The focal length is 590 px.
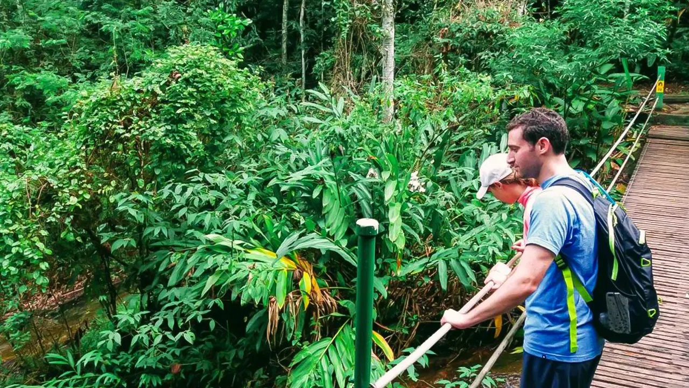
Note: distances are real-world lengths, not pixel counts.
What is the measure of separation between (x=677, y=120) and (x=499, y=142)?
3869 millimetres

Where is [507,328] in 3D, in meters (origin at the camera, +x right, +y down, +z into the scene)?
(1.40, 1.15, 5.03)

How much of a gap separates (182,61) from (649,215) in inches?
195

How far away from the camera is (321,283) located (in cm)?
439

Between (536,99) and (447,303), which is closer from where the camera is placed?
(447,303)

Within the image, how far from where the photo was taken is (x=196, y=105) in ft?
16.8

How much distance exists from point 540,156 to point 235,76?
3827mm

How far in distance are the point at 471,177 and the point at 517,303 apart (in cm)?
369

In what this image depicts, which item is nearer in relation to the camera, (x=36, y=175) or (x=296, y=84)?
(x=36, y=175)

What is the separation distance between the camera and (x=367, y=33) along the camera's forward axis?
34.4 feet

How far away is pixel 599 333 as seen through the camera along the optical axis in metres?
1.98

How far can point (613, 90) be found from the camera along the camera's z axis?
866 cm

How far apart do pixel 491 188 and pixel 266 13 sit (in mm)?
10987

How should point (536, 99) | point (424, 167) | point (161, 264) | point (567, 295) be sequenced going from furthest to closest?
point (536, 99) > point (424, 167) > point (161, 264) > point (567, 295)

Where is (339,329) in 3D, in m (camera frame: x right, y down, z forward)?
(-0.03, 0.96, 4.17)

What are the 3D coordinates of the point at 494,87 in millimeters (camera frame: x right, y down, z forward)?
(2027, -1438, 7945)

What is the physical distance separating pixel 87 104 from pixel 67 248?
1255 mm

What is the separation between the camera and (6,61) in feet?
35.6

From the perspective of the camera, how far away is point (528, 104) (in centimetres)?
811

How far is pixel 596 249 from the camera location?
193 cm

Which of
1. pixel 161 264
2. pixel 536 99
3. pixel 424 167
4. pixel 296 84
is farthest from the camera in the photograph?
pixel 296 84

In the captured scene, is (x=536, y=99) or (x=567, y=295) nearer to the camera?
(x=567, y=295)

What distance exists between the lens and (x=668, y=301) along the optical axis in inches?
181
